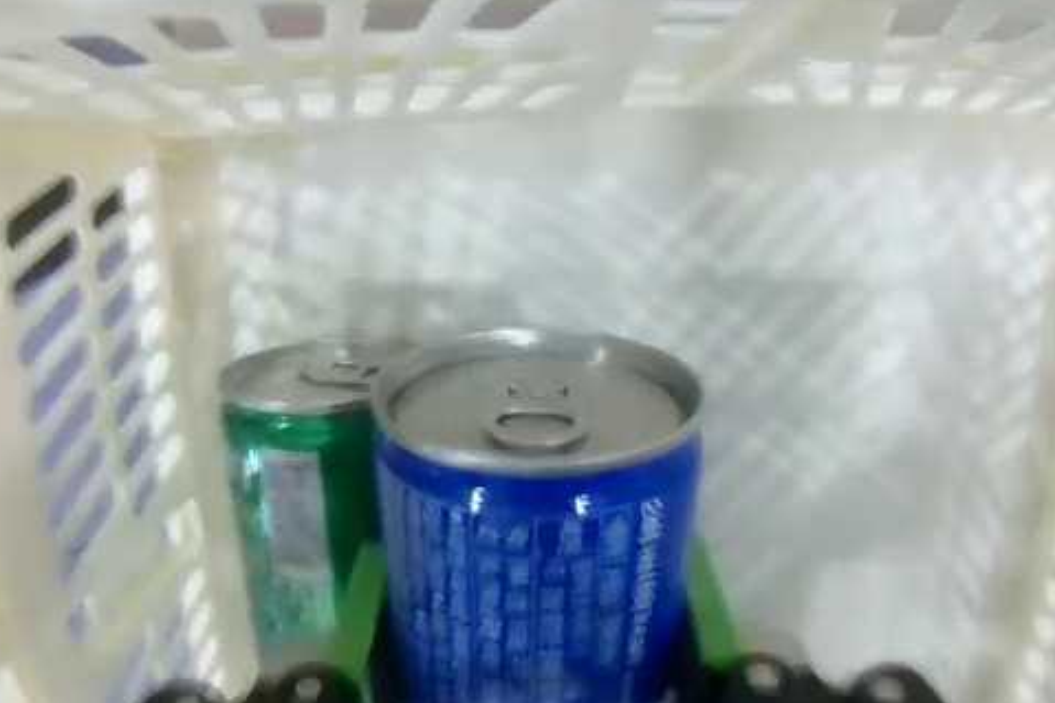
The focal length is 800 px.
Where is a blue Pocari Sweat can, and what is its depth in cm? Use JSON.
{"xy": [534, 448], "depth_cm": 10.7}
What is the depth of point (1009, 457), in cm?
18.0
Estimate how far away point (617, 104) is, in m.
0.167
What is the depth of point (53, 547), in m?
0.140
